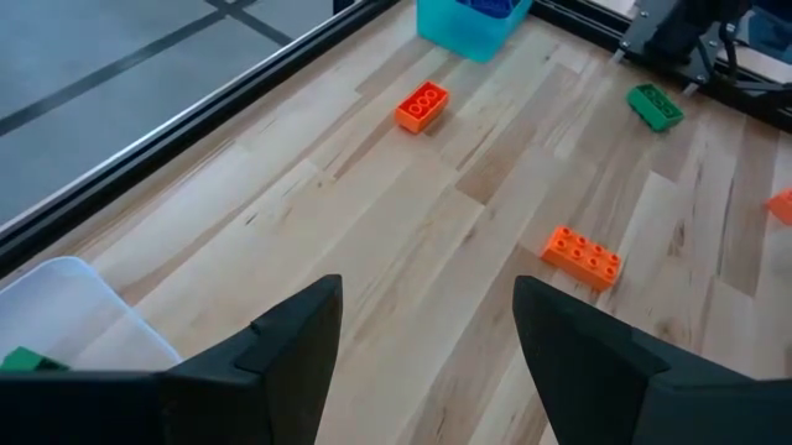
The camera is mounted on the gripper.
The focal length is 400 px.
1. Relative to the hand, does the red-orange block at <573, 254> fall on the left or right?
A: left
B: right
B
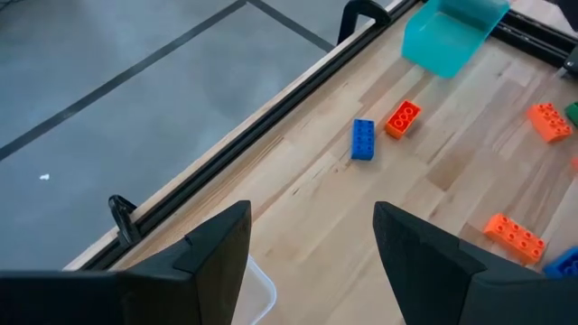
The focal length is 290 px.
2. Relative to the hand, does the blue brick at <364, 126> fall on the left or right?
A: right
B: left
A
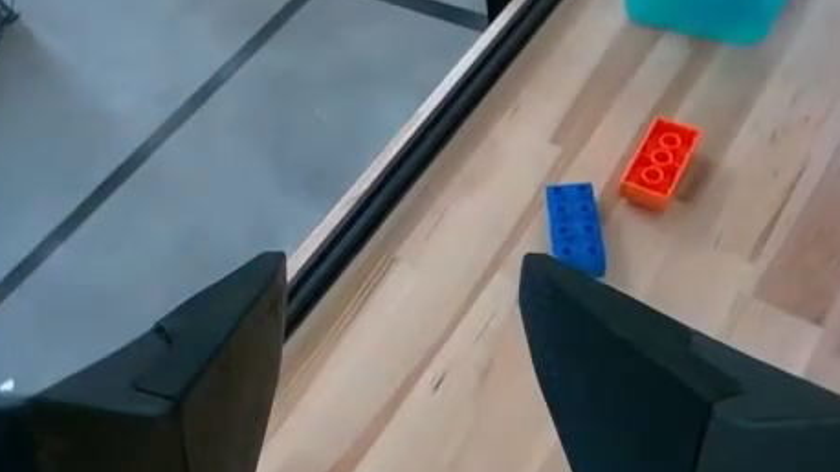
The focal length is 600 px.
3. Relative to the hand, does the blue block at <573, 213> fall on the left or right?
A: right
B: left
A
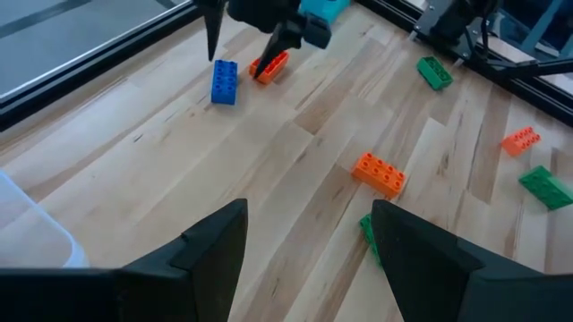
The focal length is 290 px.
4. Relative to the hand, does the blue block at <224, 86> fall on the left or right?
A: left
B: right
A
